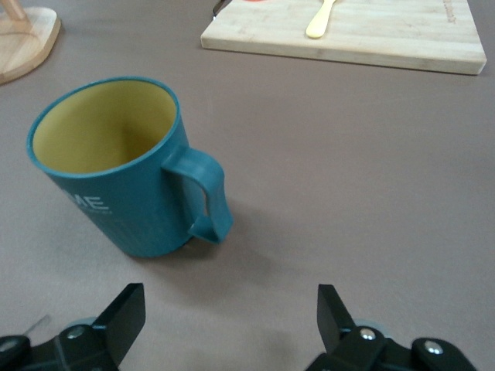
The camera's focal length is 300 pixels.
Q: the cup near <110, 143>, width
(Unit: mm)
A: 78 mm.
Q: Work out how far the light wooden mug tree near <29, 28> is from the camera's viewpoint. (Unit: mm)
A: 440 mm.
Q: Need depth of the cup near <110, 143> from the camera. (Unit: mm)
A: 214 mm.
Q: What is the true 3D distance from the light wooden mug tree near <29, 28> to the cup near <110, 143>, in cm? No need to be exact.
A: 38 cm.
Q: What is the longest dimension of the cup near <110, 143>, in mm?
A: 134 mm.
